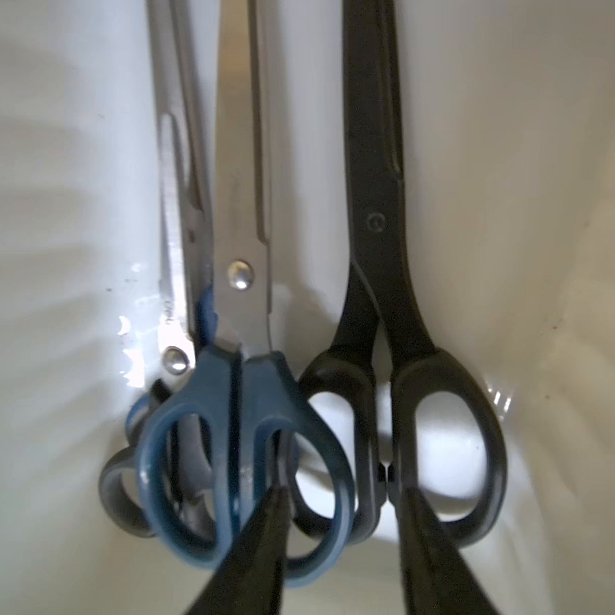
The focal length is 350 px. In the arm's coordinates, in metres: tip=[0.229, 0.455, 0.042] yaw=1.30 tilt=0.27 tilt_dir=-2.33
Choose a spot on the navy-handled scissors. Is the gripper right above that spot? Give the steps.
Navy-handled scissors: at (242, 393)
Spot straight below the gripper: (339, 506)
Gap right in the picture ≈ -0.027 m
Gap up in the picture ≈ 0.028 m
Picture right, in the arm's axes = (cos(yaw), sin(yaw)) = (cos(1.30), sin(1.30)) = (0.267, 0.964)
Picture up, in the arm's axes = (-sin(yaw), cos(yaw)) = (-0.964, 0.267)
Move = gap right × picture right + gap up × picture up = -0.027 × (0.267, 0.964) + 0.028 × (-0.964, 0.267) = (-0.034, -0.019) m
Target = tip + move = (0.229, 0.455) + (-0.034, -0.019) = (0.195, 0.436) m
Distance to move = √((-0.034)² + (-0.019)²) = 0.039 m
Lined up (within 0.02 m)? 0.039 ≥ 0.02, so no
